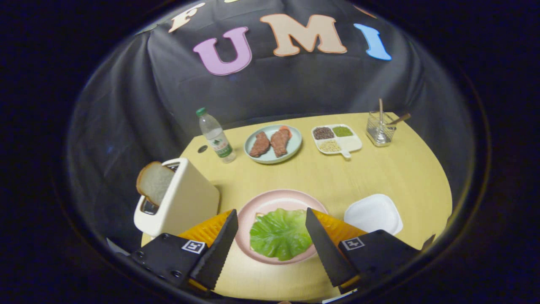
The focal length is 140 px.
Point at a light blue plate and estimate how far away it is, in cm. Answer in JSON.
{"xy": [267, 158], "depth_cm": 46.6}
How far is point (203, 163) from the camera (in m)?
0.534
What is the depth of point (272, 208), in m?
0.316
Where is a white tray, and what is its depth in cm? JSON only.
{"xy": [349, 142], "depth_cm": 42.9}
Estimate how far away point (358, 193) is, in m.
0.301
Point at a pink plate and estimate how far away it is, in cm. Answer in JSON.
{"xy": [291, 199], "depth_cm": 32.1}
